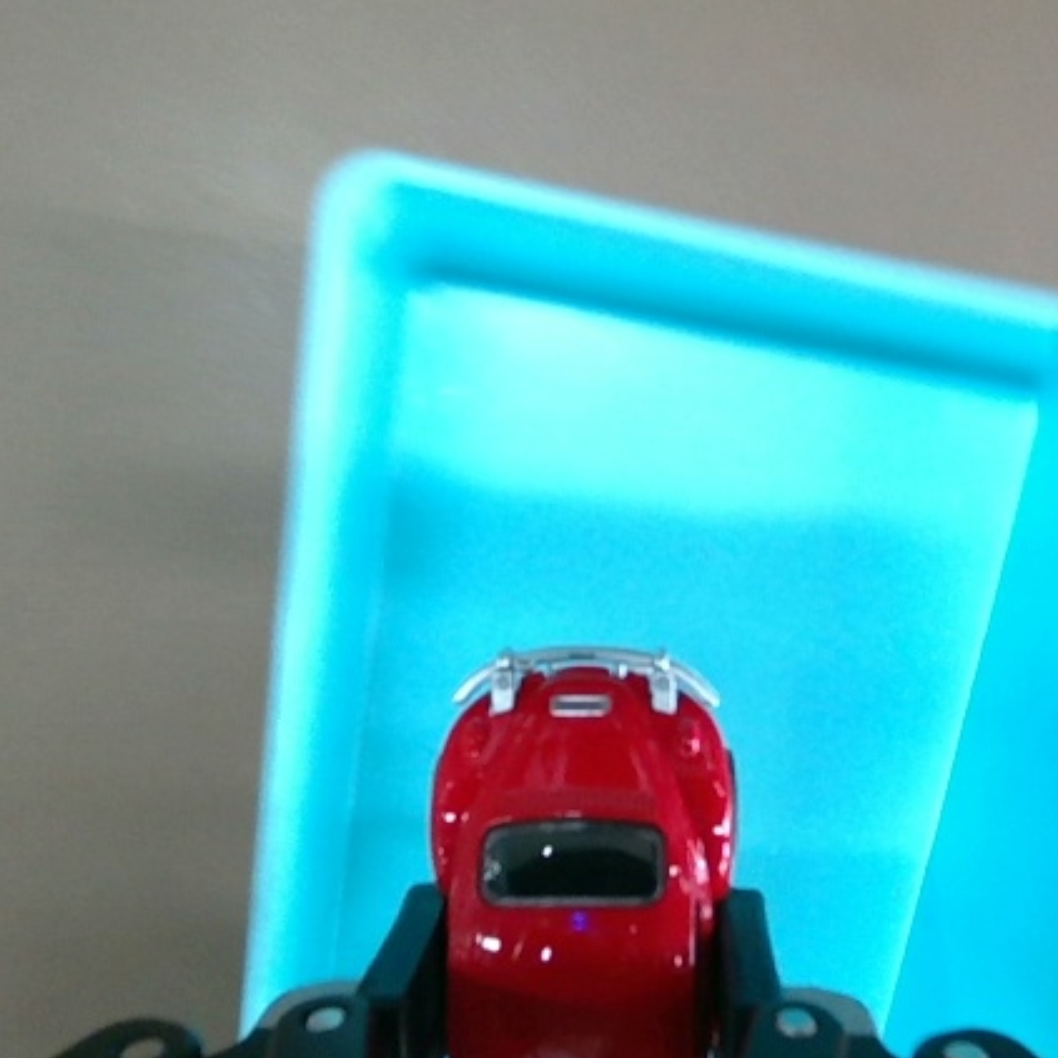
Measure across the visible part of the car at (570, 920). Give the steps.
Actual size: about 3.8 cm
Edges: (447, 920), (713, 920)
Size in pixels = 713 - 447 = 266 px
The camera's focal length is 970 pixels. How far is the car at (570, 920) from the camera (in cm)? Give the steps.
Distance from the camera = focal length * actual size / size in pixels = 970 * 3.8 / 266 = 13.9 cm
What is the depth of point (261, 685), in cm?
32.0
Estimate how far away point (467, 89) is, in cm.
29.1
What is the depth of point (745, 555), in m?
0.34
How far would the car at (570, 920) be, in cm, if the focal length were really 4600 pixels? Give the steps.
Distance from the camera = focal length * actual size / size in pixels = 4600 * 3.8 / 266 = 65.7 cm
